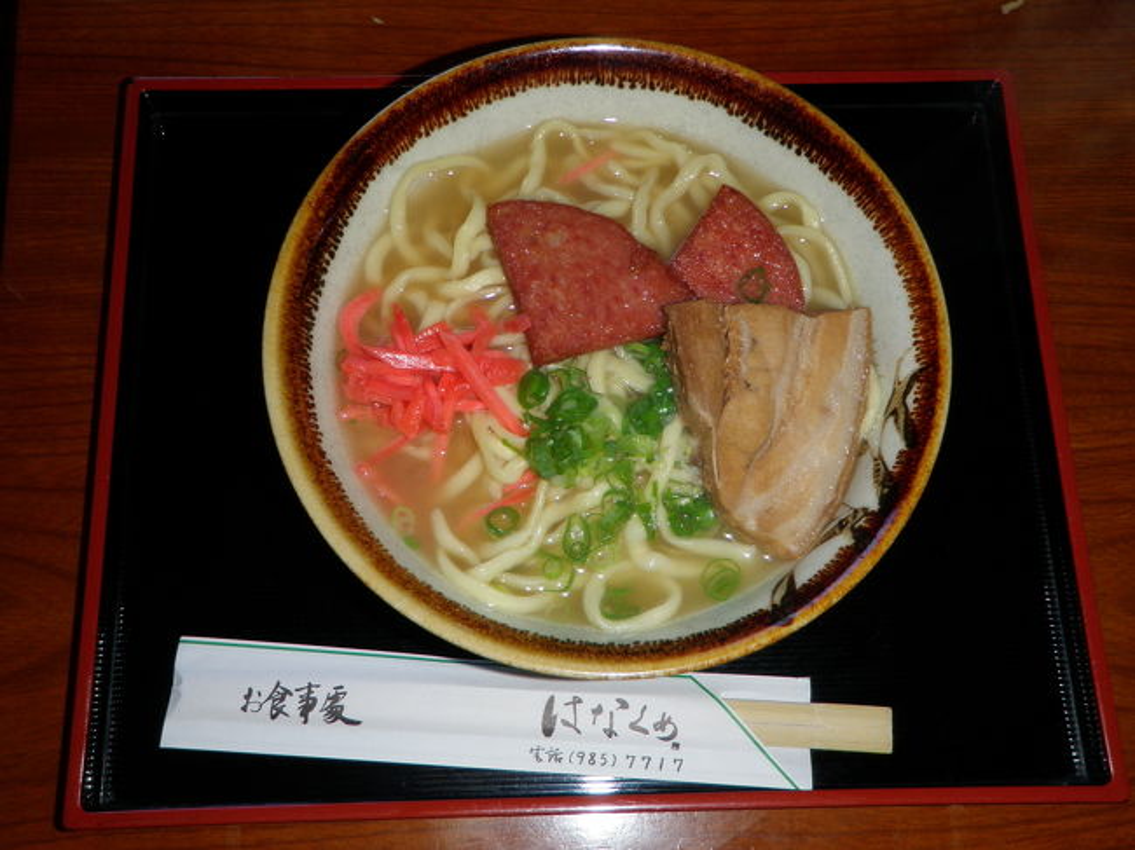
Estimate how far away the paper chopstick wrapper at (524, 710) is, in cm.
35.8
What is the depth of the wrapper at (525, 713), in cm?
35.8
